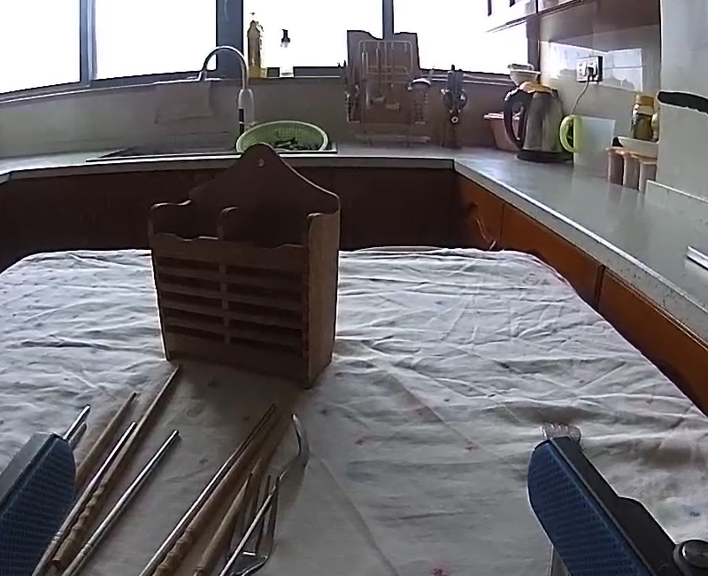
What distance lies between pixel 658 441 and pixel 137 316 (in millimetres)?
503

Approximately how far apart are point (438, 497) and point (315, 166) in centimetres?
133.6

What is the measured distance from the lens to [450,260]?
2.448 ft

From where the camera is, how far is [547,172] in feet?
4.469

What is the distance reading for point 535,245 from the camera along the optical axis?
966mm

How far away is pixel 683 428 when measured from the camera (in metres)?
0.359

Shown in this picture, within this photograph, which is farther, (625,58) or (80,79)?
(80,79)

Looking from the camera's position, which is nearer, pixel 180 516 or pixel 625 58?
pixel 180 516

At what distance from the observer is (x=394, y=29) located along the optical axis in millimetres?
2115

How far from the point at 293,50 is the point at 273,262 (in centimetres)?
189.9

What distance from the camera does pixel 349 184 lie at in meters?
1.563

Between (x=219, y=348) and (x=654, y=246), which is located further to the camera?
(x=654, y=246)

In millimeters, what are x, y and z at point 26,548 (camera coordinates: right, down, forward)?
(-54, 45, 72)

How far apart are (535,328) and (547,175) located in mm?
859

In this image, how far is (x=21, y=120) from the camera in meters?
1.977

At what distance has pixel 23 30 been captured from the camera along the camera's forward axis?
198.7 cm

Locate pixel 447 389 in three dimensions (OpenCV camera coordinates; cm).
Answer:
(7.6, 8.1, 43.1)

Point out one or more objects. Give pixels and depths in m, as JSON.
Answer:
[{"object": "wooden utensil holder", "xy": [245, 284], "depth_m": 0.419}]
